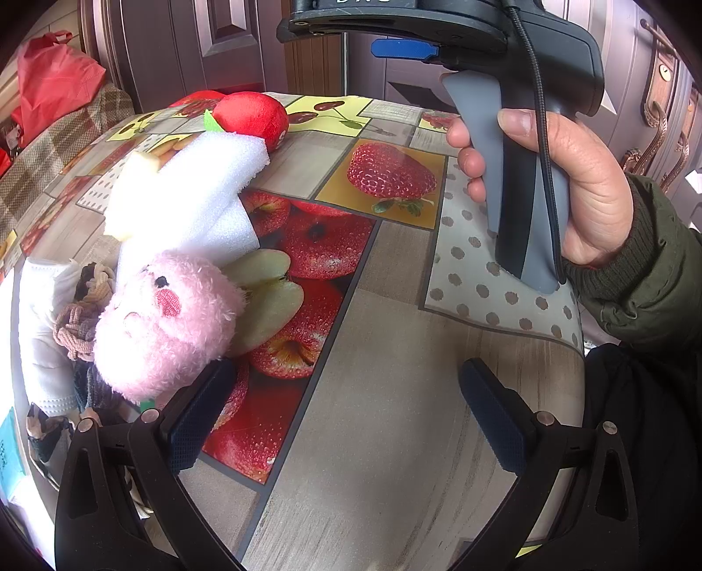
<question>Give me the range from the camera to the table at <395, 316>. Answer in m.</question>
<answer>~0.127 m</answer>
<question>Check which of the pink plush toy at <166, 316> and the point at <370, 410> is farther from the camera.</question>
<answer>The point at <370, 410></answer>
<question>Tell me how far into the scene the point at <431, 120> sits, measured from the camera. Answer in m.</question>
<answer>~0.254 m</answer>
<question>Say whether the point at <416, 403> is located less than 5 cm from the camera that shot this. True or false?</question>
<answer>False</answer>
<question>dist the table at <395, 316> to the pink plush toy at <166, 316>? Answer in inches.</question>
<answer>~3.9 in</answer>
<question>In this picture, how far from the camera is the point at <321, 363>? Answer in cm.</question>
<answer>~11.4 cm</answer>
